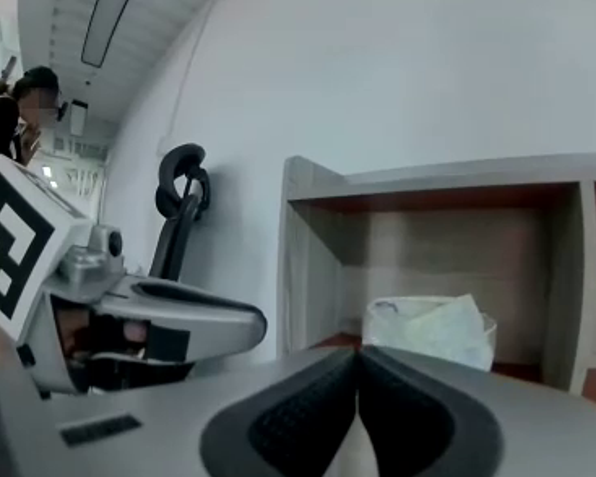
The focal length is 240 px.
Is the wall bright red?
No, the wall is white or pale grey.
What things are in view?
There is a gripper with dark fingertips, a device with a black-and-white marker, a wooden shelf, a white container with pale crumpled material, a black object by the wall, and a person in a dark cap.
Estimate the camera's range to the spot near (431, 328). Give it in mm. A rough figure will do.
209 millimetres
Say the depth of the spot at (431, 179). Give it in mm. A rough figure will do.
187 millimetres
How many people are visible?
One person.
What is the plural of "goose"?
Geese.
